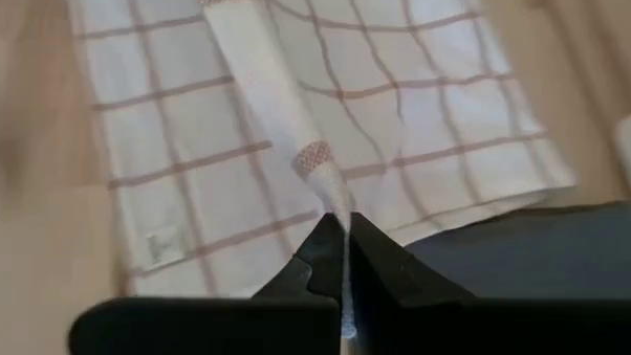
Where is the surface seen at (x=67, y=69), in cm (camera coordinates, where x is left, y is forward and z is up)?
(19.7, 26.6, 8.6)

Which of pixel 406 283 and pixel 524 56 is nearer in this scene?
pixel 406 283

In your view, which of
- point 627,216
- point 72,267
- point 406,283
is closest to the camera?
point 406,283

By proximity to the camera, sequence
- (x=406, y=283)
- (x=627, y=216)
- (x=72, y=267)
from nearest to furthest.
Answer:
(x=406, y=283), (x=72, y=267), (x=627, y=216)

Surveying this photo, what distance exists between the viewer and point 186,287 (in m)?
0.237

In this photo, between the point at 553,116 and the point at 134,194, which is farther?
the point at 553,116

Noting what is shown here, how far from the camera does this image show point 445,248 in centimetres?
26.4

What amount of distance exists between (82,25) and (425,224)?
323mm

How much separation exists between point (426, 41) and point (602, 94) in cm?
18.0

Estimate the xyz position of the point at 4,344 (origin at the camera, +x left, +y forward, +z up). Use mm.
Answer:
(199, 215, -107)

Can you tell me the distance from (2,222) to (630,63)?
56.3cm

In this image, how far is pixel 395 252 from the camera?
0.076 m

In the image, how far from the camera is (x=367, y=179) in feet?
0.897

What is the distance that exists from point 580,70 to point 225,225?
362 millimetres

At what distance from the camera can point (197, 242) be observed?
246 millimetres

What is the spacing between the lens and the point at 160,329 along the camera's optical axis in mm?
34

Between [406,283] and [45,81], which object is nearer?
[406,283]

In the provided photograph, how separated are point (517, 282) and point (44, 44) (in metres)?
0.420

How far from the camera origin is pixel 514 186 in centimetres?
28.7

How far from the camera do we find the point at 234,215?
254mm

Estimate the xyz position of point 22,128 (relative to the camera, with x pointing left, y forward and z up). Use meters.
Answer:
(0.219, 0.250, 0.037)

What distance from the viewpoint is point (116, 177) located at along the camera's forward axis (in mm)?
250

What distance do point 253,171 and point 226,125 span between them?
0.143ft
